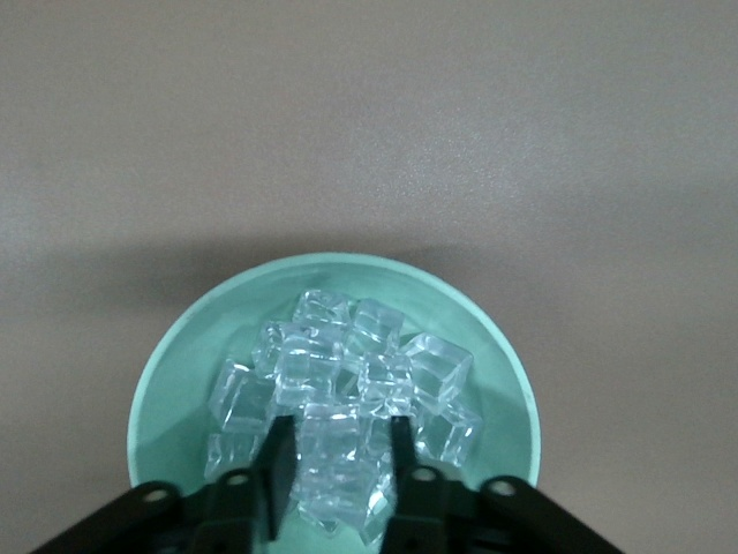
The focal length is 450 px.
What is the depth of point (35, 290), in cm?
18.9
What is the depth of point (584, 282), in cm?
19.4
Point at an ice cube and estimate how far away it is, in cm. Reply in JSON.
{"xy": [375, 328], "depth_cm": 17.2}
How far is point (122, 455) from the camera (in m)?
0.200
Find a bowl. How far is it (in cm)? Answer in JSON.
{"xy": [216, 329], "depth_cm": 16.2}
